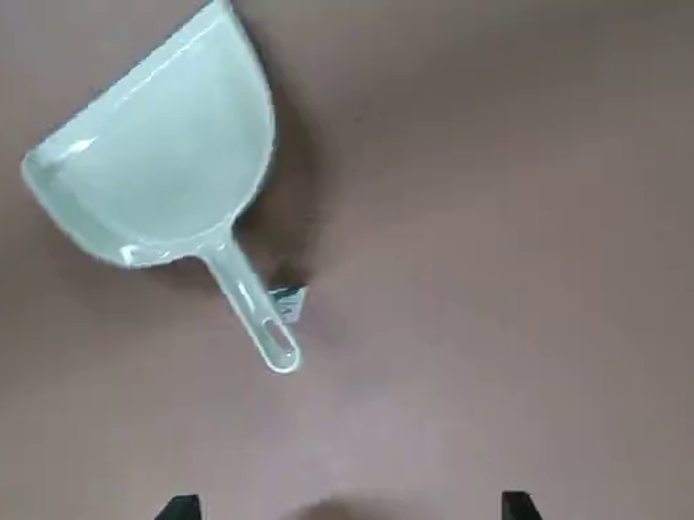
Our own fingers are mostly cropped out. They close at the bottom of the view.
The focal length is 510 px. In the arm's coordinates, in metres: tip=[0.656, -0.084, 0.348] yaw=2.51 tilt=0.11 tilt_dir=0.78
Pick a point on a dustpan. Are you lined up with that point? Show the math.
Dustpan: pixel (147, 176)
Spot straight below the gripper: (382, 294)
Error right in the picture ~ -0.216 m
Error up in the picture ~ 0.112 m
Picture right, in the arm's axes = (cos(yaw), sin(yaw)) = (cos(2.51), sin(2.51)) = (-0.807, 0.590)
Picture up, in the arm's axes = (-sin(yaw), cos(yaw)) = (-0.590, -0.807)
Move = error right * picture right + error up * picture up = -0.216 * (-0.807, 0.590) + 0.112 * (-0.590, -0.807) = (0.108, -0.218) m
Goal = tip + move = (0.656, -0.084) + (0.108, -0.218) = (0.764, -0.302) m
Distance to move = sqrt(0.108**2 + (-0.218)**2) = 0.243 m
Lined up (within 0.02 m)? 0.243 >= 0.02, so no
